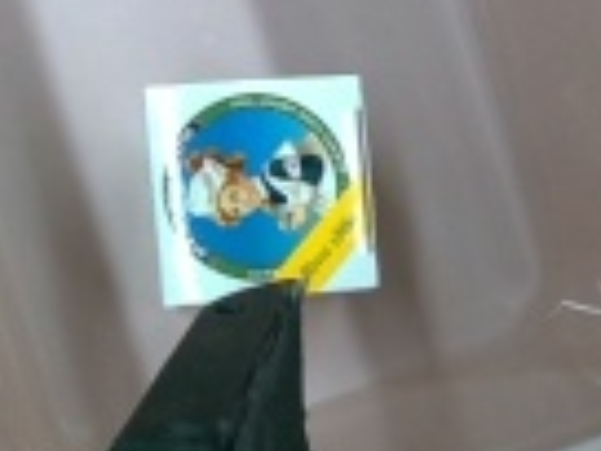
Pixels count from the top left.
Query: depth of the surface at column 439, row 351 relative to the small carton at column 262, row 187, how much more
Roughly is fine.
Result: 0.06 metres
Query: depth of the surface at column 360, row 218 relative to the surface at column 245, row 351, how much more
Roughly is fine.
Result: 0.11 metres
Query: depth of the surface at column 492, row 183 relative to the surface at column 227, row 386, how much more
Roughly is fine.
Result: 0.19 metres
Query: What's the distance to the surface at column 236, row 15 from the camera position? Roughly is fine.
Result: 0.27 metres
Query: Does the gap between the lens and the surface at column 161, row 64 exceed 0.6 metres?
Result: nope
